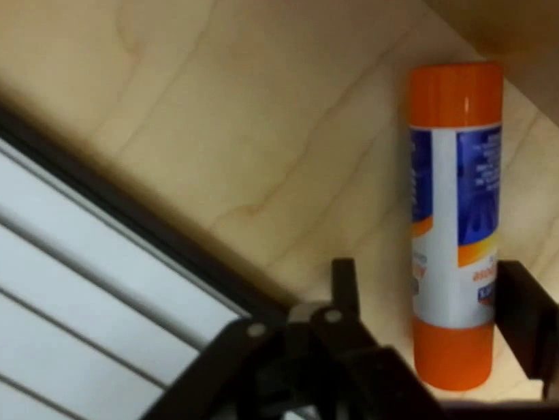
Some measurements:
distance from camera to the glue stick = 5.8 inches.
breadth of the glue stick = 1.0 inches.
